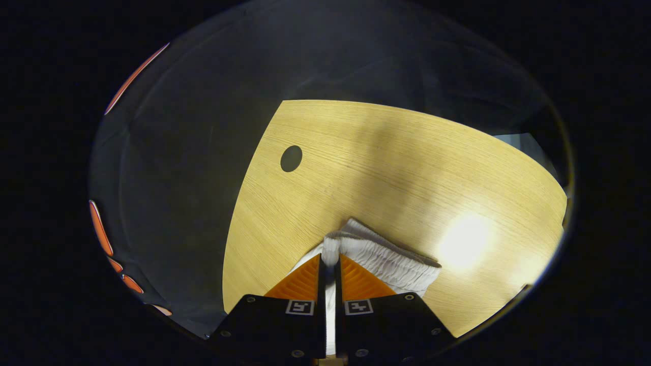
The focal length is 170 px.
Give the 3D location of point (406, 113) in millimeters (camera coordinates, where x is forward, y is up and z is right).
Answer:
(201, 127, 121)

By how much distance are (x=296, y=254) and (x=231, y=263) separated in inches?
11.36

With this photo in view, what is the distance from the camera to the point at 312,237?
0.813 ft

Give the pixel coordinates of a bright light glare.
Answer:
(465,241)

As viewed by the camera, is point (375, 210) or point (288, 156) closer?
point (375, 210)

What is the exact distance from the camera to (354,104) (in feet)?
0.834

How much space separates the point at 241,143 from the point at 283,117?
4.83 inches

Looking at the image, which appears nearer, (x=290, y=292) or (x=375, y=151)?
(x=290, y=292)

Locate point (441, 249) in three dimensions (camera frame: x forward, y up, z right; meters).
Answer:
(0.148, -0.087, 0.141)

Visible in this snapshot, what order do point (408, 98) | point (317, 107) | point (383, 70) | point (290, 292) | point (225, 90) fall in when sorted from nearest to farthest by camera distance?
point (290, 292) < point (225, 90) < point (317, 107) < point (383, 70) < point (408, 98)

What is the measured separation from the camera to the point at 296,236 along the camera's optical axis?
265 millimetres

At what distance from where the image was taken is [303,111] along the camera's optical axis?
31.8cm

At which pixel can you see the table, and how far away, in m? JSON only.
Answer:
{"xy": [386, 162], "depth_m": 0.208}

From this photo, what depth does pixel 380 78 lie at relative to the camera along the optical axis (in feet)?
1.186

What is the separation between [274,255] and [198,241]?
0.708 ft

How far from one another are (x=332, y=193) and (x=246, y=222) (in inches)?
9.62

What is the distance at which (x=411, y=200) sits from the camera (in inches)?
7.17

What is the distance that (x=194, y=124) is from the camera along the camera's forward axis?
0.618ft

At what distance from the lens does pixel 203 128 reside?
211mm
